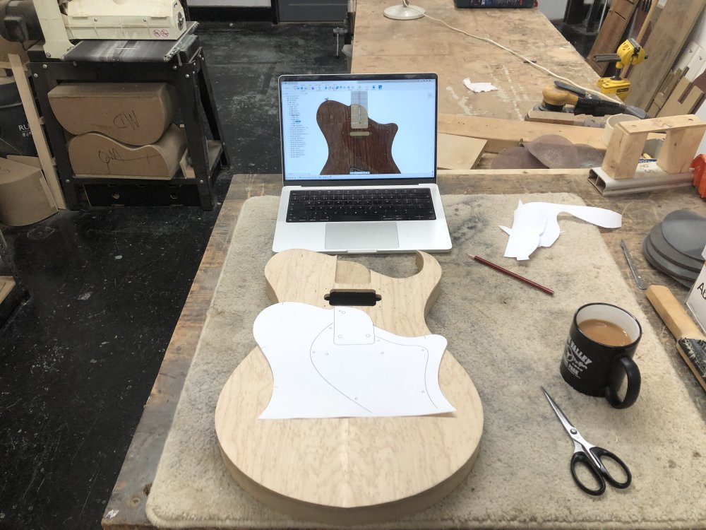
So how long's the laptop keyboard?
0.27 m
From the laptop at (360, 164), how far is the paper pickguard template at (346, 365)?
0.47 m
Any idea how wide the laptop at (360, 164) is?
0.33 m
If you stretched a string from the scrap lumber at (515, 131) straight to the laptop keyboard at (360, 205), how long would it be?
0.52 m
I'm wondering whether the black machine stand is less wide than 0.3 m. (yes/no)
No
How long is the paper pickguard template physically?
0.30 m
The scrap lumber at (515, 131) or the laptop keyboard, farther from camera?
The scrap lumber
